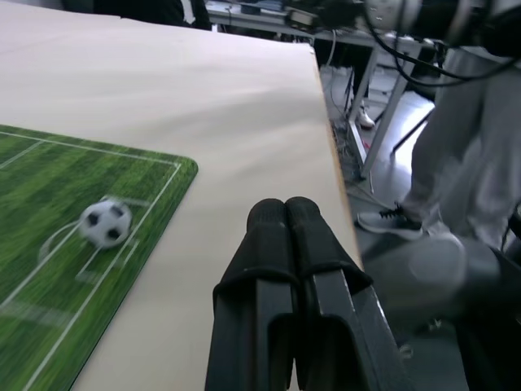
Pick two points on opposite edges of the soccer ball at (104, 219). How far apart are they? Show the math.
Physical span ≈ 2.3 cm
Opposite edges: (88, 207), (126, 236)
Apparent span = √((126 - 88)² + (236 - 207)²) = 48 px
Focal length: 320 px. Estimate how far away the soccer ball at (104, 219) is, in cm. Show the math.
Distance = focal length × physical span / apparent span = 320 × 2.3 / 48 = 15.3 cm
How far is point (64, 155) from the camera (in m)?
0.223
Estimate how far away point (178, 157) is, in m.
0.237
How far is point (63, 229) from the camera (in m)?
0.165
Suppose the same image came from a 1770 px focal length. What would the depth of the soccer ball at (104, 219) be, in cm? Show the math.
Distance = focal length × physical span / apparent span = 1770 × 2.3 / 48 = 84.8 cm
